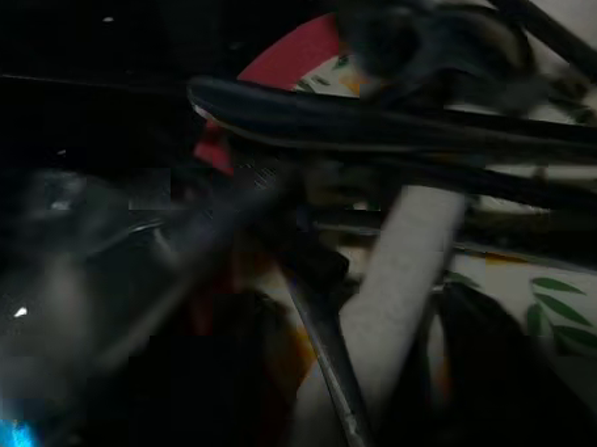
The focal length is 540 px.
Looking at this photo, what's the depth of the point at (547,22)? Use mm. The depth is 133 millimeters.
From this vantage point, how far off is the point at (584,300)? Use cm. It's about 12.3 centimeters away.
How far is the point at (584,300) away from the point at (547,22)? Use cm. ~6.9 centimeters
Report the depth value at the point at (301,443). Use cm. Looks like 8.7 centimeters.
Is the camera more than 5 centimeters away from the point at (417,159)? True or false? true
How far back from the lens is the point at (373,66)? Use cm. Depth: 13.3 centimeters.
